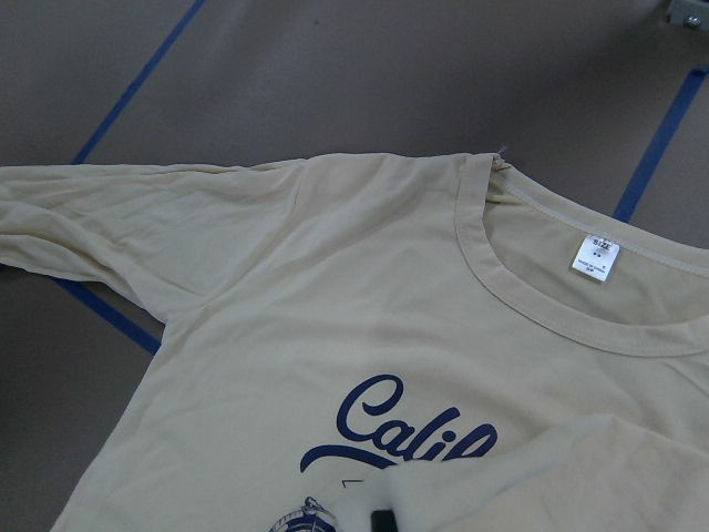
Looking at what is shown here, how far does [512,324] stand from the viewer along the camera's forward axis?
31.3 cm

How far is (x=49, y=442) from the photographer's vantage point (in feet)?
1.168

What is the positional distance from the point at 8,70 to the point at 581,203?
1.728 ft

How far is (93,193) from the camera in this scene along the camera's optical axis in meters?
0.415

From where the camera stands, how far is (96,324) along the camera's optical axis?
37.9cm

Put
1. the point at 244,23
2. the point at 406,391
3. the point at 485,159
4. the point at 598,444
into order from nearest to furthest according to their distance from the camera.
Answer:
the point at 598,444 → the point at 406,391 → the point at 485,159 → the point at 244,23

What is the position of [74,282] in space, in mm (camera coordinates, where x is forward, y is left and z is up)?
(396, 217, -14)

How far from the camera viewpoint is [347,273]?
347mm

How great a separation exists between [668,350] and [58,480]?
15.54 inches

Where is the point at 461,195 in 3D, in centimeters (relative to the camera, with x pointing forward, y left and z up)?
(34.5, -7.1, 4.6)

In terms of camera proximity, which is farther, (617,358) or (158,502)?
(158,502)

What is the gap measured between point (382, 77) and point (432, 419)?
0.830 feet

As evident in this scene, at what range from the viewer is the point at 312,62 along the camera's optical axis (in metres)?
0.412

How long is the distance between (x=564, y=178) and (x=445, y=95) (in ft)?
0.346

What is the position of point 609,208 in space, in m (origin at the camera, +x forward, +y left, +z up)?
(0.323, -0.160, 0.035)

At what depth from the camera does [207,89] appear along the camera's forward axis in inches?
16.83

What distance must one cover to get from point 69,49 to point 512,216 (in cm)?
43.5

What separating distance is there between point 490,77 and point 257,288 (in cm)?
22.6

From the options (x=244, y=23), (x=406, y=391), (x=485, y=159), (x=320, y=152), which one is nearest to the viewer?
(x=406, y=391)

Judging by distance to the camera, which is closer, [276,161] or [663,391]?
[663,391]

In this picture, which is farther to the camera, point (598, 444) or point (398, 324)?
point (398, 324)

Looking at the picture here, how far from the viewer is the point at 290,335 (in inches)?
13.42

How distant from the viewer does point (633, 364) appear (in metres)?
0.292
